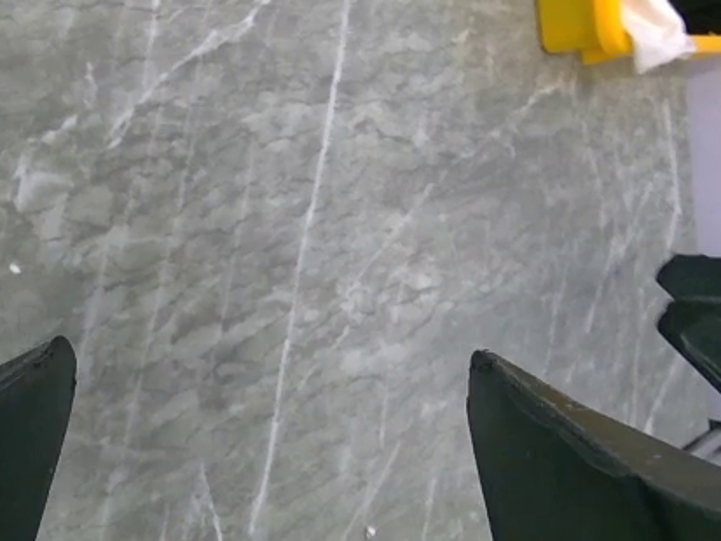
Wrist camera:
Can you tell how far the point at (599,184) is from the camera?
54.4 centimetres
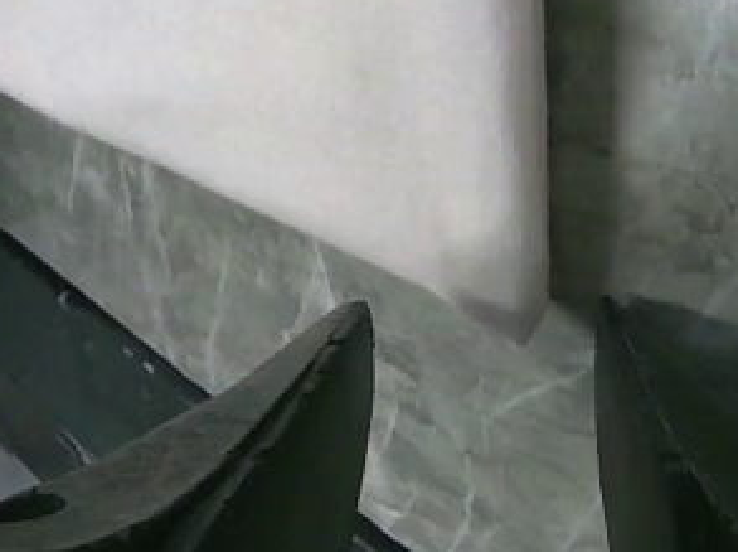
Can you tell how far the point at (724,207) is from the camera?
12.3 centimetres
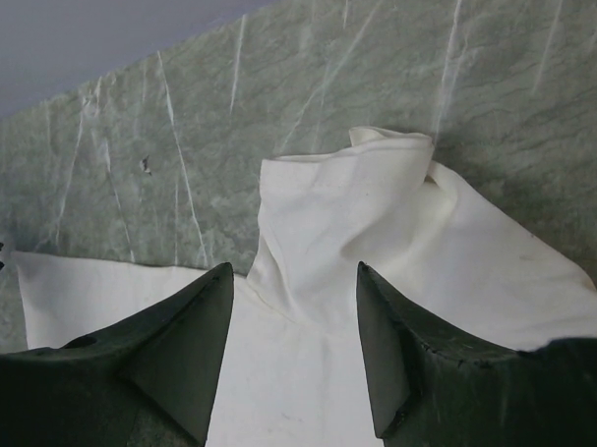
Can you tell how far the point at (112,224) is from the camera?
38.0 centimetres
